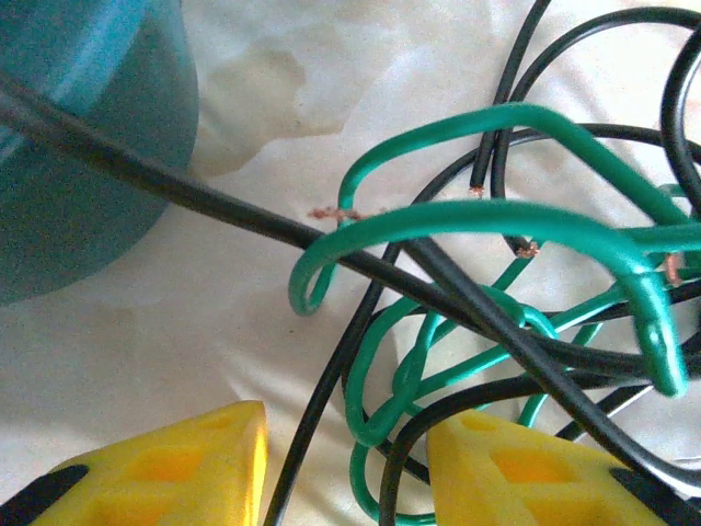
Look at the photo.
How far away does the spot at <213, 84> sit from the point where this was shot? Give it in centimetres. Just the number.
Answer:
10.4
Q: distance between the spot at <326, 343> and the spot at <519, 277>? Give it in centimetres. Just the number.
Answer:
4.9
Distance between the spot at <213, 84> and the spot at <207, 391> please
Give it in centimetres. Just the number.
Answer:
7.2
